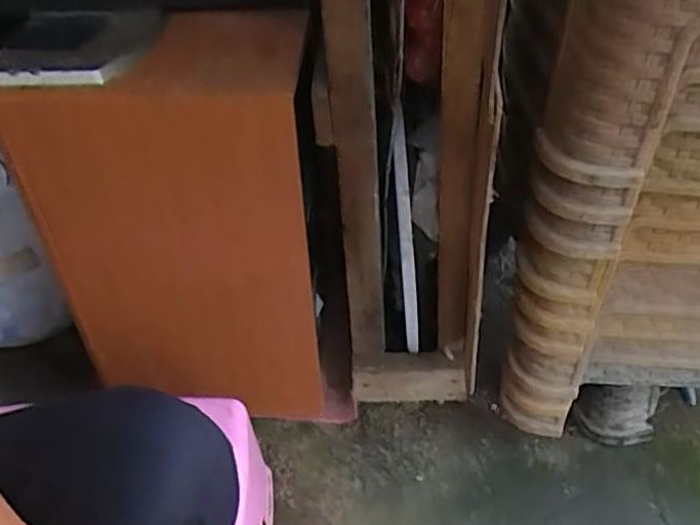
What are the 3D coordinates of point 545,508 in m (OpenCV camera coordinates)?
(0.202, 0.254, 0.692)

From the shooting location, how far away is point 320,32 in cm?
54.7

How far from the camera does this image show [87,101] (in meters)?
0.542

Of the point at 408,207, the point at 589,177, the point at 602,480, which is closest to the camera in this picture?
the point at 589,177

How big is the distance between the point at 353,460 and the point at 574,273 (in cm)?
32.9

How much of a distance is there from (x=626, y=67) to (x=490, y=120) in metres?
0.095

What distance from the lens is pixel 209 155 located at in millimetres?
540

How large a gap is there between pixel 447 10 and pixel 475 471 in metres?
0.473

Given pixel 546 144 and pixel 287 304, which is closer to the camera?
pixel 546 144

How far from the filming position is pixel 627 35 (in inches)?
17.67

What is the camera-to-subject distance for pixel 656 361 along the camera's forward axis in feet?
2.135

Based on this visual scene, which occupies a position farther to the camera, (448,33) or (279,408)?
(279,408)

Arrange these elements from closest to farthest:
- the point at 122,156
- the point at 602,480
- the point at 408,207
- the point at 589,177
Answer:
the point at 589,177
the point at 122,156
the point at 408,207
the point at 602,480

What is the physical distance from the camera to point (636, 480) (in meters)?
0.713

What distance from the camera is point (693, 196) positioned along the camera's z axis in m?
0.520

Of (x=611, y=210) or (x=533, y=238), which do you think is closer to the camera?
(x=611, y=210)

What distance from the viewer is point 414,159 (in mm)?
691

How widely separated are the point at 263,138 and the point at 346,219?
16.7 centimetres

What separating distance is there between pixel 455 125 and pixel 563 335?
228mm

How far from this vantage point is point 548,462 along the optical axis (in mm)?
731

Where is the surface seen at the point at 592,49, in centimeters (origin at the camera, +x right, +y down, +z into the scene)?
(17.1, -15.0, 47.4)

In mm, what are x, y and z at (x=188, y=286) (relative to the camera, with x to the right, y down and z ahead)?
(-160, 24, 652)

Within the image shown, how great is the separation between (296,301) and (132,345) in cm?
18.8
